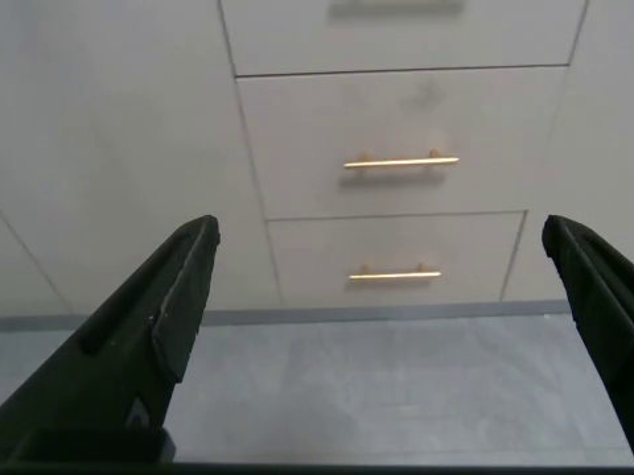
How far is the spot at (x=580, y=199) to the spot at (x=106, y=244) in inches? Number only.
32.1
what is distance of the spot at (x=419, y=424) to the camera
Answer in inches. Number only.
28.9
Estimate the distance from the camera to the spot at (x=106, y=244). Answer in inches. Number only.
31.3
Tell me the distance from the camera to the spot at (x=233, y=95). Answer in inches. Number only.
22.8
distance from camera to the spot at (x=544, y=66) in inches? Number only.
20.8
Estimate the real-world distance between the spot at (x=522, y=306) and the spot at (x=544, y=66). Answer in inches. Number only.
19.5
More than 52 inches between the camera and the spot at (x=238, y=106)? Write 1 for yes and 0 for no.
0
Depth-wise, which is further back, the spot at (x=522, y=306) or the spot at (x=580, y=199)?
spot at (x=522, y=306)
